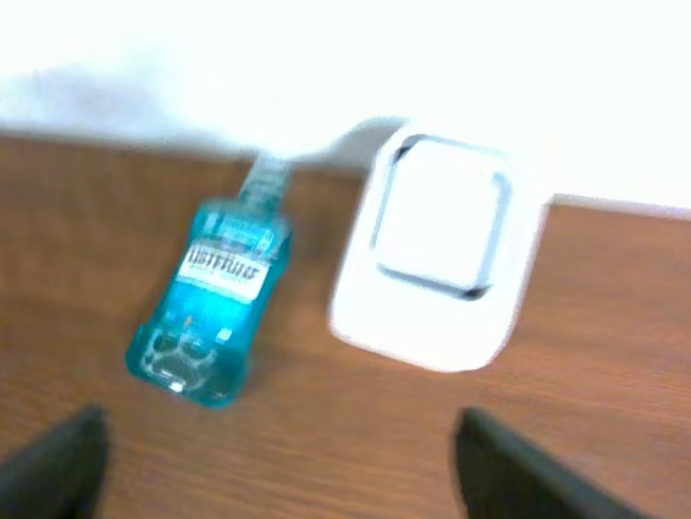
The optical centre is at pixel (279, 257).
What is the vector from the point where the gripper's fingertips close together to the white scanner? Camera axes: x right, y down, z forward. Unit: mm. (99, -62, 173)
Write the position of the bottle relative to the camera as x, y, z, in mm, using the axes x right, y down, z forward. (-57, 57, 296)
